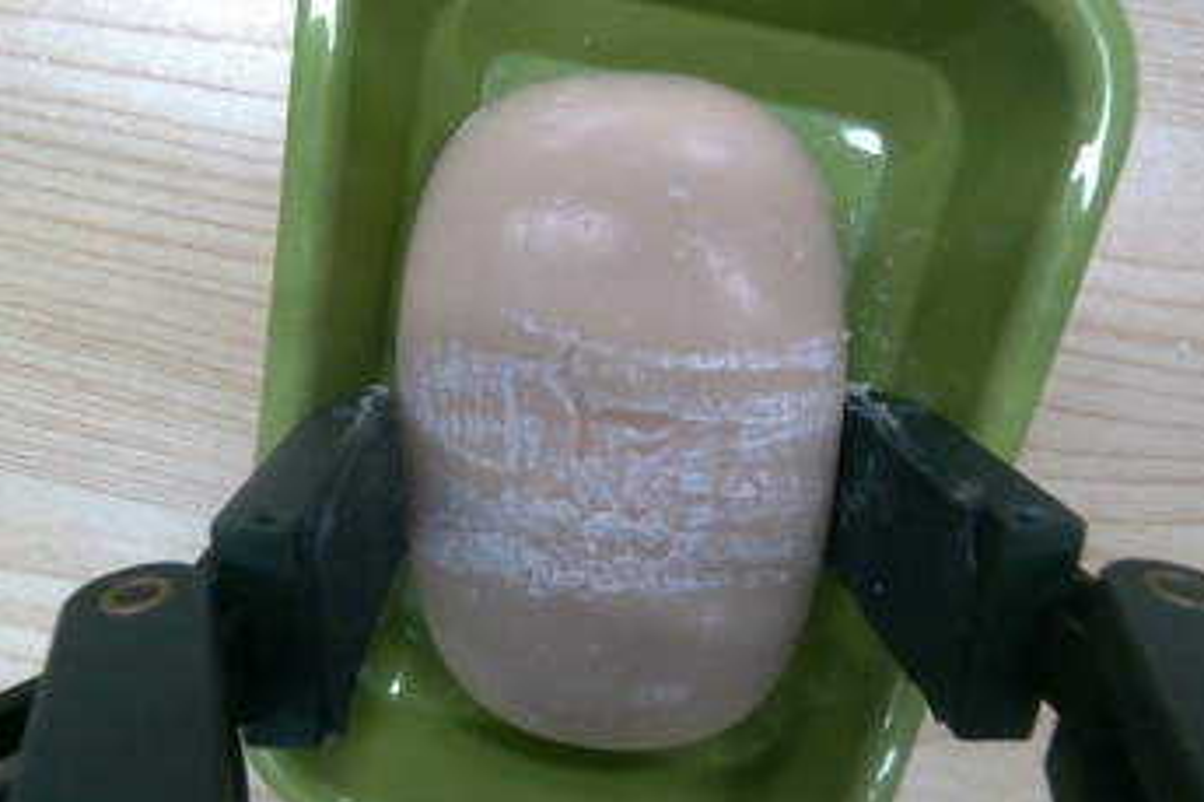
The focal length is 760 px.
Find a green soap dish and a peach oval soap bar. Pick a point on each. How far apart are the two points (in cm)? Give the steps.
Green soap dish: pixel (953, 106), depth ≈ 9.6 cm
Peach oval soap bar: pixel (617, 351), depth ≈ 7.5 cm
Gap across the image ≈ 5.5 cm
Depth gap = 9.6 - 7.5 = 2.1 cm
Total distance = √(gap across the image² + depth gap²) = √(5.5² + 2.1²) = 5.9 cm
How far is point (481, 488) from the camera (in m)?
0.081
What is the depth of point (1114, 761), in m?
0.062
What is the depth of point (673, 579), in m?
0.082
